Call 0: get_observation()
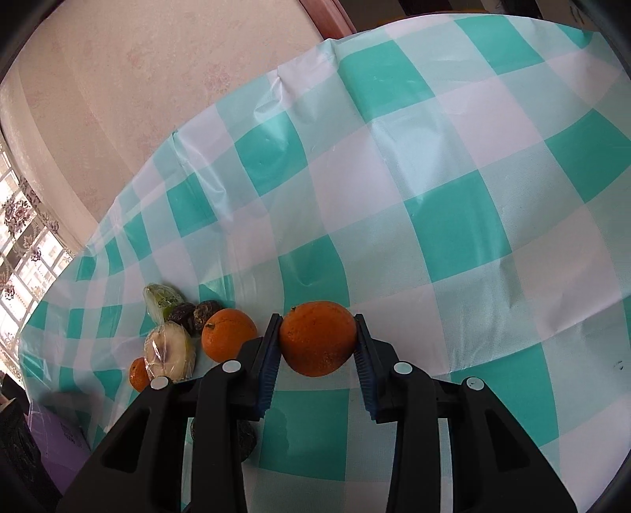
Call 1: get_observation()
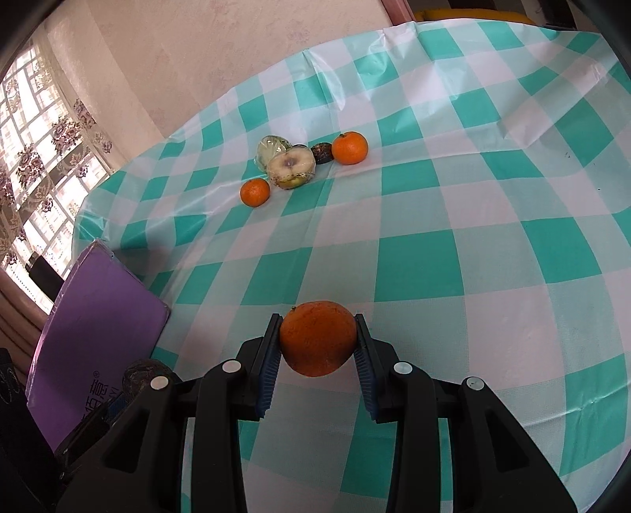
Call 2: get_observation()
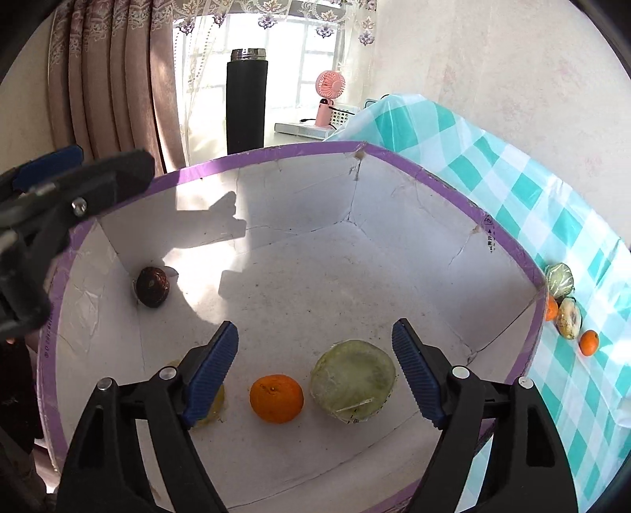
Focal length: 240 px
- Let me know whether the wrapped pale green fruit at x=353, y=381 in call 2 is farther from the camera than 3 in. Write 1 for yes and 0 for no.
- 1
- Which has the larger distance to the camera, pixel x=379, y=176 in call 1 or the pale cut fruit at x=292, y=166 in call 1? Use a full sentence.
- Between pixel x=379, y=176 in call 1 and the pale cut fruit at x=292, y=166 in call 1, the object deeper in the scene is the pale cut fruit at x=292, y=166 in call 1.
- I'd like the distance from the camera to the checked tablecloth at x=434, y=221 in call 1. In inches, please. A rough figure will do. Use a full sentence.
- Looking through the camera, the checked tablecloth at x=434, y=221 in call 1 is about 7 in away.
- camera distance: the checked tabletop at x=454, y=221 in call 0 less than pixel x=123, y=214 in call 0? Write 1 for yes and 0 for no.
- 1
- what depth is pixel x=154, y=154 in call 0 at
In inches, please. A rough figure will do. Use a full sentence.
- Judging by eye, pixel x=154, y=154 in call 0 is 8 in from the camera.
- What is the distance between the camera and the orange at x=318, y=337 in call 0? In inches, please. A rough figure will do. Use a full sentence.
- From where the picture was taken, the orange at x=318, y=337 in call 0 is about 4 in away.
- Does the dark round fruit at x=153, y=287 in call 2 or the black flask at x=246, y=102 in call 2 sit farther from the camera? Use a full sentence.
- Seen from the camera, of the dark round fruit at x=153, y=287 in call 2 and the black flask at x=246, y=102 in call 2 the further one is the black flask.
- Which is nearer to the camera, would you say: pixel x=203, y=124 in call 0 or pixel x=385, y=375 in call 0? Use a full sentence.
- In the comparison between pixel x=203, y=124 in call 0 and pixel x=385, y=375 in call 0, the closer to the camera is pixel x=385, y=375 in call 0.
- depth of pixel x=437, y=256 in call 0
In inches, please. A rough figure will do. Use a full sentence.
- Judging by eye, pixel x=437, y=256 in call 0 is 5 in from the camera.
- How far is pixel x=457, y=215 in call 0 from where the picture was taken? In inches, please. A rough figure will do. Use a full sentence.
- The camera sees pixel x=457, y=215 in call 0 at a depth of 5 in.
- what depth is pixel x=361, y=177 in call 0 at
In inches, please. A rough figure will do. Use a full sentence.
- From where the picture was taken, pixel x=361, y=177 in call 0 is about 6 in away.
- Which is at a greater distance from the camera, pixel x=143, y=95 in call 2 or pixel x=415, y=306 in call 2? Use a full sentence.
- For pixel x=143, y=95 in call 2 versus pixel x=415, y=306 in call 2, the deeper object is pixel x=143, y=95 in call 2.
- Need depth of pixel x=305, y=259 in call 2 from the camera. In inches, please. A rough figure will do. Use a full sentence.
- The estimated depth of pixel x=305, y=259 in call 2 from the camera is 11 in.
